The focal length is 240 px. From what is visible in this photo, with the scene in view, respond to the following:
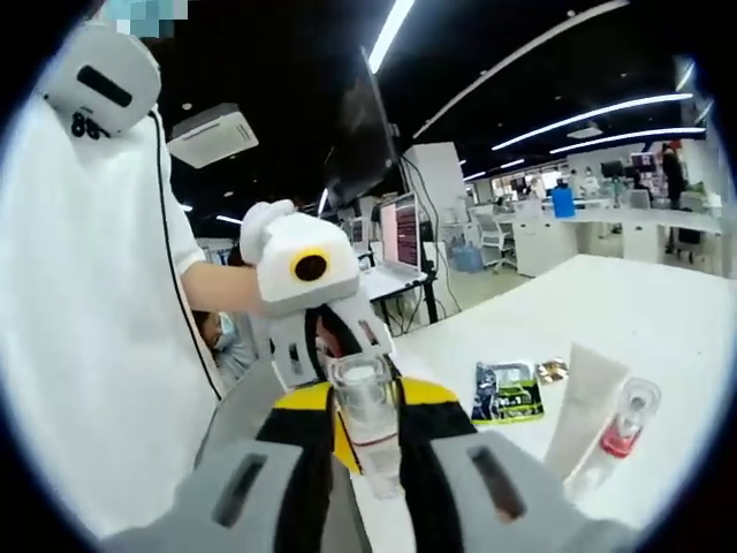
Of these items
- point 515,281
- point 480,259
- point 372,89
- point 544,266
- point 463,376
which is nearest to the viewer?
point 463,376

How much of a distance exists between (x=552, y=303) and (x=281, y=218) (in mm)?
701

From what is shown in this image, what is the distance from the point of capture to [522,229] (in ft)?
8.044

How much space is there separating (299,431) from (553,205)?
10.083 ft

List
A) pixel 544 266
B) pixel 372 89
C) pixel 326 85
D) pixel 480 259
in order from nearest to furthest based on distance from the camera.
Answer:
pixel 372 89
pixel 326 85
pixel 544 266
pixel 480 259

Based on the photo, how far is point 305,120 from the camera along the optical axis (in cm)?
255.0

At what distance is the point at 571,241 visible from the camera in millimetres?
1944

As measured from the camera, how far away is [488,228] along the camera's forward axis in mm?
3334

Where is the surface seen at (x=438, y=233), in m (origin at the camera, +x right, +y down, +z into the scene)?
(1.355, -0.791, 4.394)

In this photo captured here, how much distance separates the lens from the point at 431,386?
9.8 centimetres

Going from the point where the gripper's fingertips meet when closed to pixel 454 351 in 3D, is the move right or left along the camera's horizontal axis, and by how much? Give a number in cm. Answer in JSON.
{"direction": "right", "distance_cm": 18.5}

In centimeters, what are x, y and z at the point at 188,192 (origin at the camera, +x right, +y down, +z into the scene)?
(-314.5, -145.1, 323.8)

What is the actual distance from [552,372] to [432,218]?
4.344 meters

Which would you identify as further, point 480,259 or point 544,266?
point 480,259

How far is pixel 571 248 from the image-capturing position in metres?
1.955

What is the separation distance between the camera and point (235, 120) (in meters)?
1.833

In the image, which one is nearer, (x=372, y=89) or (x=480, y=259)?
(x=372, y=89)

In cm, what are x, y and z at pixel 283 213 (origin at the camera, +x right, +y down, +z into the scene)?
(-6.4, -4.8, 17.6)

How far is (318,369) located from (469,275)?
11.813 feet

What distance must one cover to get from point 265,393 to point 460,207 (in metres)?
4.147

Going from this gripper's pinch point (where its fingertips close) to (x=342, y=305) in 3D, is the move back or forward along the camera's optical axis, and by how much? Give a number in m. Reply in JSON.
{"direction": "forward", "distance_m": 0.061}

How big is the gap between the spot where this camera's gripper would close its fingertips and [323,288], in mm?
75

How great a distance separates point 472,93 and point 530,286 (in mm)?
3396

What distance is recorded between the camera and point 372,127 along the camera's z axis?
0.512m

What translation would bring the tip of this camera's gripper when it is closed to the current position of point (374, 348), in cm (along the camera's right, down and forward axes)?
(-0.5, -0.2, 4.1)

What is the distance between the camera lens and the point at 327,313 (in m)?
0.192
